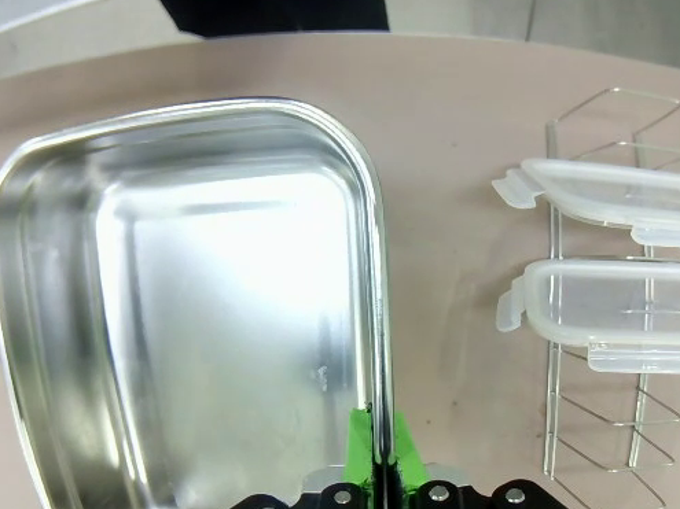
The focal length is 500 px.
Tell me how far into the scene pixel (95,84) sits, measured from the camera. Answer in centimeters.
approximately 40.8 centimeters

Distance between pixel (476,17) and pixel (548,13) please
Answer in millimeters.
approximately 227 millimeters

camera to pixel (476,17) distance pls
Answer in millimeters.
approximately 1260 millimeters

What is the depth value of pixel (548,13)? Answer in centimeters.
approximately 124.8 centimeters

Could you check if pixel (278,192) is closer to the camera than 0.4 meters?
yes

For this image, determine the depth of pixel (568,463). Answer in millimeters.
approximately 376 millimeters

